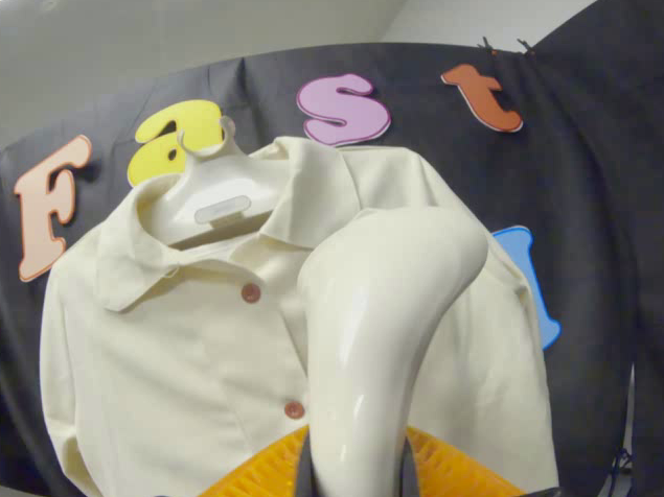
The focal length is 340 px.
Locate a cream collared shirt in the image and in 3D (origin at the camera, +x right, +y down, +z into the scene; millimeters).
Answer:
(175, 353), at (-108, 78, 204)

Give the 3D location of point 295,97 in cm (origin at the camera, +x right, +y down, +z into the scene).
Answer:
(-8.4, -37.8, 67.7)

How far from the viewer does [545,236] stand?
0.621m

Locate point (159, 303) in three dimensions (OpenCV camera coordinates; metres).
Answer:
(-0.121, 0.040, 0.215)

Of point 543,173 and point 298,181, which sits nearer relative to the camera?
point 298,181

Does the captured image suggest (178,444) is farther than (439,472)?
Yes

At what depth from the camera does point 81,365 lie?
19.9cm

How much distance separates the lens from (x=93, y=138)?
0.607 m

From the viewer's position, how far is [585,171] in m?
0.627

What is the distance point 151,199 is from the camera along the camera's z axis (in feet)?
0.865

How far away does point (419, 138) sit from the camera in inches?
25.90

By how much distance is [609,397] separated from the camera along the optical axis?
0.519 metres

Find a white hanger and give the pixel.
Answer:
(211, 191)

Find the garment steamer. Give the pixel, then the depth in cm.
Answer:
(368, 342), 10.8 cm

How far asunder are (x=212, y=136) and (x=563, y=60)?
3.133 feet

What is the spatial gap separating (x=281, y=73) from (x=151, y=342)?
74.1 centimetres

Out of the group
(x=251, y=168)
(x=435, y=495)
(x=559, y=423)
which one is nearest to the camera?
(x=435, y=495)

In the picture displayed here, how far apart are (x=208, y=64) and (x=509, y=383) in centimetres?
94.4

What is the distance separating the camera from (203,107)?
64.9cm

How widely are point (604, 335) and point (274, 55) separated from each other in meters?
1.081
